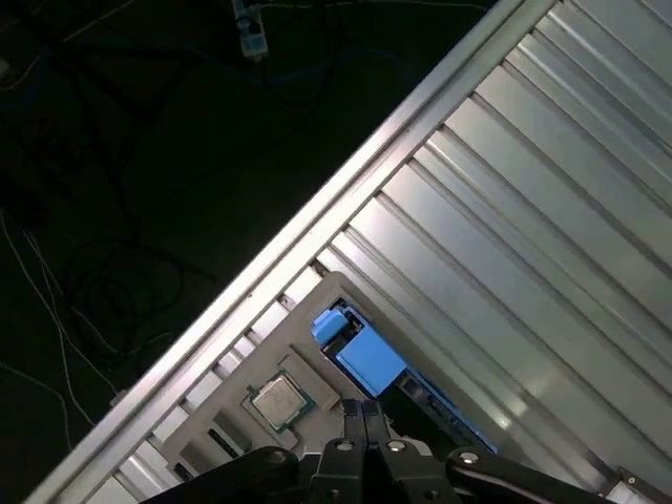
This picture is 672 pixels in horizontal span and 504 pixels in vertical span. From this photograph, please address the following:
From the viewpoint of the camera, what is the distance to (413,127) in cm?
35.6

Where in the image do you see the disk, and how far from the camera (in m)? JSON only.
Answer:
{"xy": [366, 358], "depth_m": 0.188}

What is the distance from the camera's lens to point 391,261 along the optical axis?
349 mm

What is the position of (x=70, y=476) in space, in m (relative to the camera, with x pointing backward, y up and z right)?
(-0.340, -0.181, -0.219)

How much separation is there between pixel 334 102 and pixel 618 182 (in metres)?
0.97

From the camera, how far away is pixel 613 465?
1.109 ft

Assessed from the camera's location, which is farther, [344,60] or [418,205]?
[344,60]

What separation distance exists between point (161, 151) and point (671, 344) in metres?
1.22

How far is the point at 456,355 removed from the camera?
344mm

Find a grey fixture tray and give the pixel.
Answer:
[316,305]

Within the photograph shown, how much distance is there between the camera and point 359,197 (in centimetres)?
35.2

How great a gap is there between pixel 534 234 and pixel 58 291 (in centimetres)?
129.7

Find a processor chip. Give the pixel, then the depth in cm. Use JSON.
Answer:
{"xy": [278, 401], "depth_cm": 32.3}

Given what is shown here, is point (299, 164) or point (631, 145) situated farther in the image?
point (299, 164)

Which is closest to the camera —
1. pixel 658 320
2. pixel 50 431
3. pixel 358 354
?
pixel 358 354

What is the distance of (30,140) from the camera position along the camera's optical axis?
3.946 ft

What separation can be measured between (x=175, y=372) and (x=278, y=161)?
0.93 m

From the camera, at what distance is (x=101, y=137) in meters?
1.18

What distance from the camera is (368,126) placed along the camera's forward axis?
3.955 ft

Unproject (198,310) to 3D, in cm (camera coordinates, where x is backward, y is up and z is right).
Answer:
(-118.3, -15.1, -39.1)
